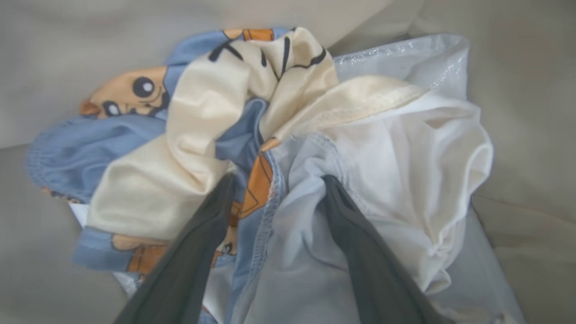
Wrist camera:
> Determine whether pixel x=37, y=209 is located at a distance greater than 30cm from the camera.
No.
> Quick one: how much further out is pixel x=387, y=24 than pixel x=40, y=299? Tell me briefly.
6.6cm farther.
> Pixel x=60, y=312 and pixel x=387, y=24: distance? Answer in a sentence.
It's about 33.3cm.
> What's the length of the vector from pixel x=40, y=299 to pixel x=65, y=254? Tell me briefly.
About 2.9cm, straight-line.
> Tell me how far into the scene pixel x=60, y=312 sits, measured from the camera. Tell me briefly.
13.9cm from the camera.
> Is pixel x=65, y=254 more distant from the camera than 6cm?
Yes.
